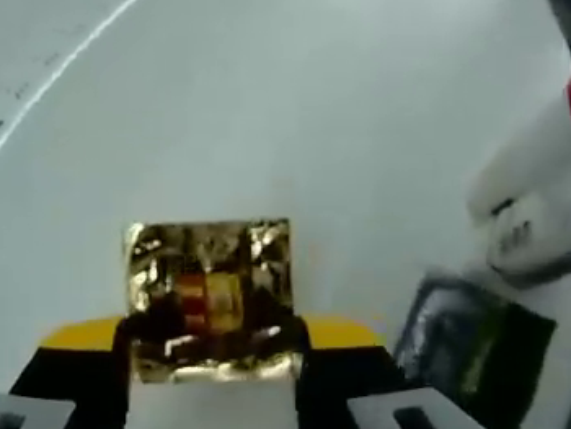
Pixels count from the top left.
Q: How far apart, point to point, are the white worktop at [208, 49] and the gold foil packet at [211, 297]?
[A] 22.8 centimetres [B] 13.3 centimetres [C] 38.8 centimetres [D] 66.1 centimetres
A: A
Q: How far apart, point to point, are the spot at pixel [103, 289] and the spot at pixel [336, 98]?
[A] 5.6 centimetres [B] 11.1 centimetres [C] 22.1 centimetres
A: C
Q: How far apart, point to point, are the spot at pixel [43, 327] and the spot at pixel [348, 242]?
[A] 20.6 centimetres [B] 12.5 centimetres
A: A
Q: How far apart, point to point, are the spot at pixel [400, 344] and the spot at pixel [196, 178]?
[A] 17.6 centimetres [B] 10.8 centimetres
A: A
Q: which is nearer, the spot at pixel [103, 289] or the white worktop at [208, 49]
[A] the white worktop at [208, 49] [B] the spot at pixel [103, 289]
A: B
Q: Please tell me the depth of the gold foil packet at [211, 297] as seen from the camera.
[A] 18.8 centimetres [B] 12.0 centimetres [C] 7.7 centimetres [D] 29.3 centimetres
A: B
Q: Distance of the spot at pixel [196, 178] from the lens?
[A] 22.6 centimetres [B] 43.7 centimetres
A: A
